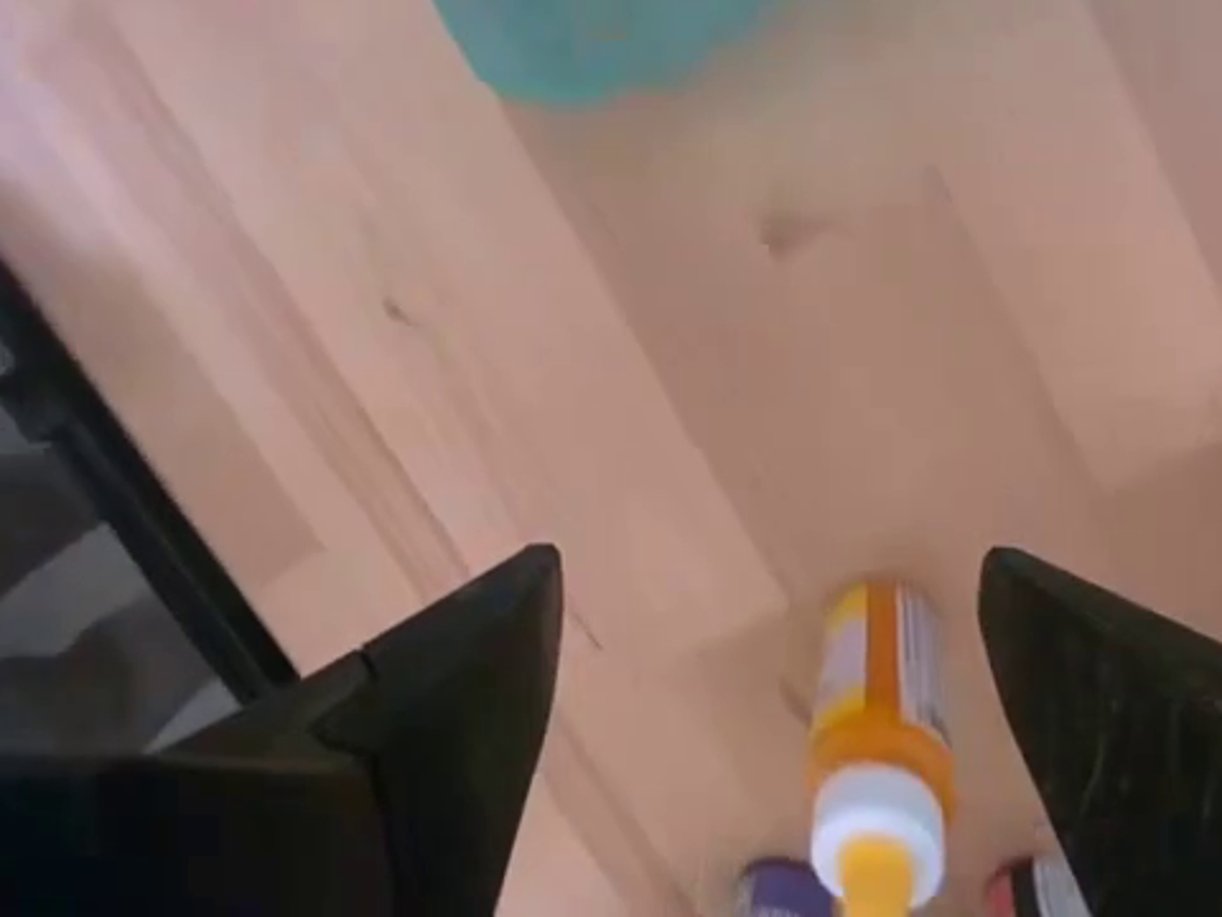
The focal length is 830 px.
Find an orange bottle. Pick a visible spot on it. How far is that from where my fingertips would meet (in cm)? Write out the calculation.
Where the fingertips would meet: pixel (783, 601), depth ~ 10.9 cm
Orange bottle: pixel (879, 747), depth ~ 18.1 cm
Forward = object depth - fingertip depth = 18.1 - 10.9 = 7.2 cm
Right of the fingertips ~ 2.8 cm
Down from the fingertips ~ 4.4 cm
Distance = sqrt(forward**2 + right**2 + down**2) = sqrt(7.2**2 + 2.8**2 + 4.4**2) = 8.9 cm
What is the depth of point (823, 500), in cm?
24.7
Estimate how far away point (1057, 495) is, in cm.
23.3
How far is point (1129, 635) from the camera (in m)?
0.079
